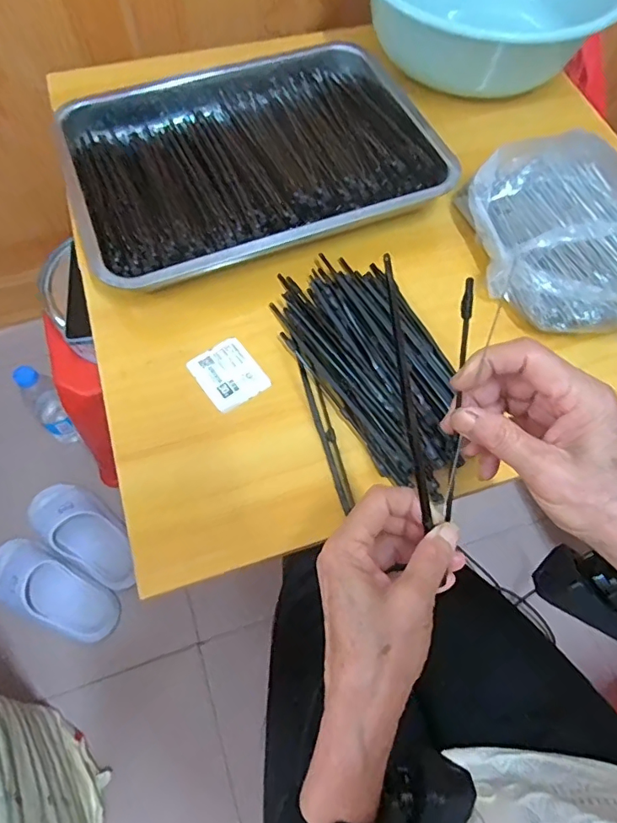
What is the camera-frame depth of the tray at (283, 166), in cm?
50.0
